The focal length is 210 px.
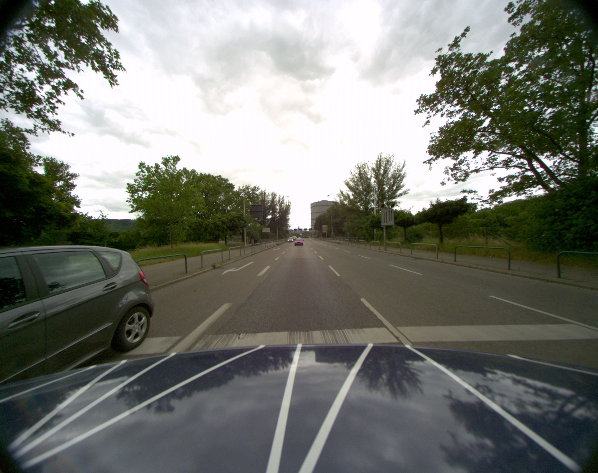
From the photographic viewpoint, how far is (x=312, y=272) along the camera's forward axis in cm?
1037

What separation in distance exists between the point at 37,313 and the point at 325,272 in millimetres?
9228

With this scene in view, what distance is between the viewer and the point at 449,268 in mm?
10913

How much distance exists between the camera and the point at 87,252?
46.4 m

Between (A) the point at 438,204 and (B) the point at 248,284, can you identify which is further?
(A) the point at 438,204

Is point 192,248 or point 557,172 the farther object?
point 192,248

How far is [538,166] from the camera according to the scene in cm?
1069

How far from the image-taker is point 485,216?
250 feet

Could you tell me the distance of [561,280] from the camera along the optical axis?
7.31 meters

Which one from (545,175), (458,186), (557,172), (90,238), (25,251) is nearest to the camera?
(25,251)

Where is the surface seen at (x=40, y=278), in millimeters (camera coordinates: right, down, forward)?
(-3940, 598, 3189)

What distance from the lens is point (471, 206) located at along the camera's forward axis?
52.9 ft

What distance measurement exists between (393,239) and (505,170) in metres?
15.9

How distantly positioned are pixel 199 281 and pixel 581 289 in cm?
1292

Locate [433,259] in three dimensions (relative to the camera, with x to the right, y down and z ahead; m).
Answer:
(9.19, 1.40, 14.42)

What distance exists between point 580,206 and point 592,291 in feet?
18.3

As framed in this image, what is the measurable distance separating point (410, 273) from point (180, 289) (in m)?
9.73

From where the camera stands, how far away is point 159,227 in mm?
28860

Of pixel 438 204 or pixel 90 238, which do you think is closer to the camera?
pixel 438 204

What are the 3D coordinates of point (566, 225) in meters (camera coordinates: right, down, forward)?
(12.12, -0.60, 9.54)

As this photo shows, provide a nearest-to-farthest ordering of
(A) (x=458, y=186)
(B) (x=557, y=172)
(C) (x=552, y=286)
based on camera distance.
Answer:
(C) (x=552, y=286) < (B) (x=557, y=172) < (A) (x=458, y=186)

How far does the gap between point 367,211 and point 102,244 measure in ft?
195

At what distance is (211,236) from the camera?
27404mm
